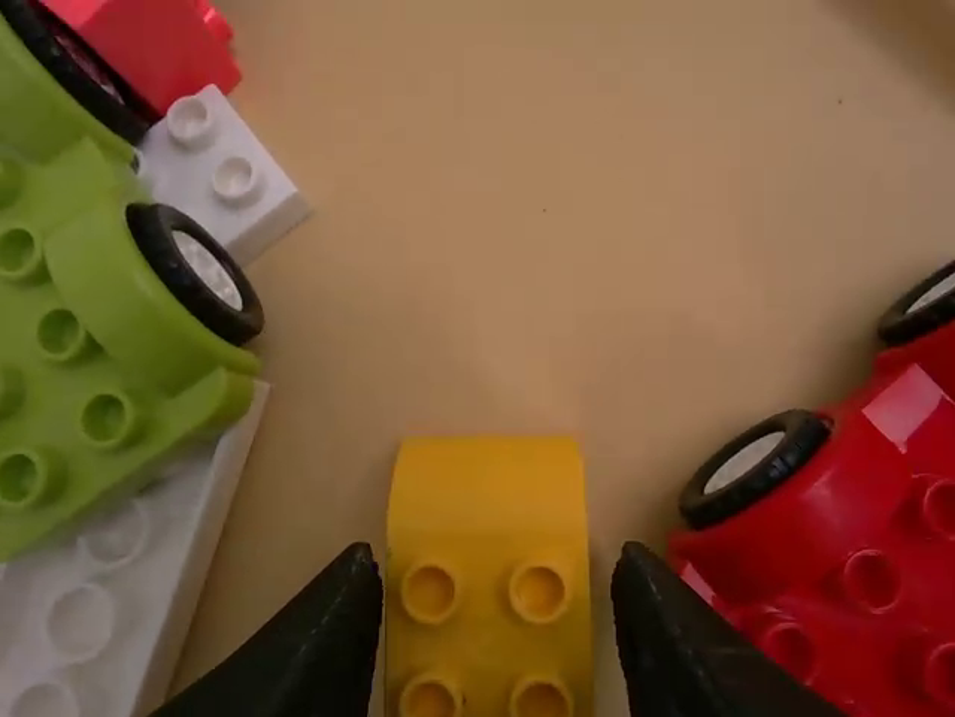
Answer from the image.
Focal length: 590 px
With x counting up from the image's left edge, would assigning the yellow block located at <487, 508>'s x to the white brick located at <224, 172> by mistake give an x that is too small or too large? too large
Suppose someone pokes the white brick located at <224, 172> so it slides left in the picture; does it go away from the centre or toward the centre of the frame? away from the centre
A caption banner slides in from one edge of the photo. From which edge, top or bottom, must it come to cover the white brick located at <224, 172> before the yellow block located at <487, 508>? top
